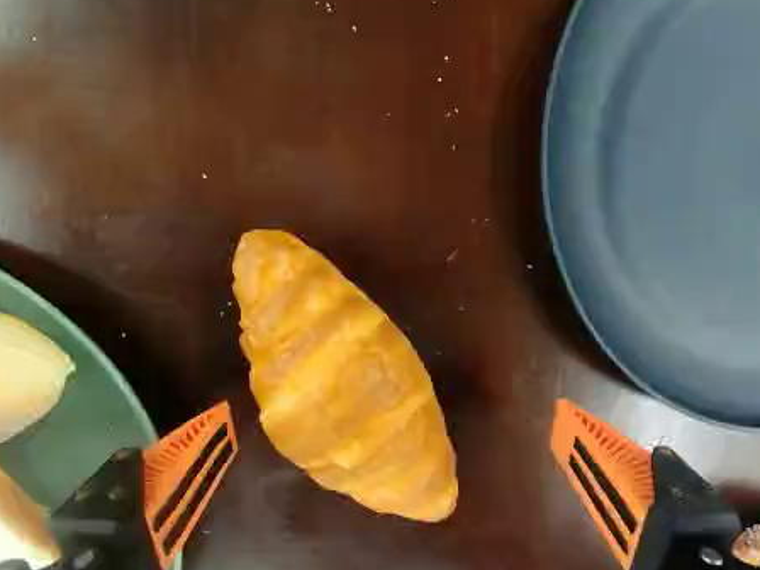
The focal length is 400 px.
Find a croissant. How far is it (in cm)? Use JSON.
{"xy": [348, 379], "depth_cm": 14.4}
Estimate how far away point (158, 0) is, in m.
0.158
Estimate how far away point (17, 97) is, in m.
0.158
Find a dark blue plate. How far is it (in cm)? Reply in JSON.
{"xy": [759, 162], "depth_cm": 18.8}
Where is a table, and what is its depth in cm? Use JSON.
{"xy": [394, 70], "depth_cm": 17.1}
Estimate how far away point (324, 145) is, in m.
0.172
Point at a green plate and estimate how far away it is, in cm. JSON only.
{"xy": [106, 399], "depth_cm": 16.5}
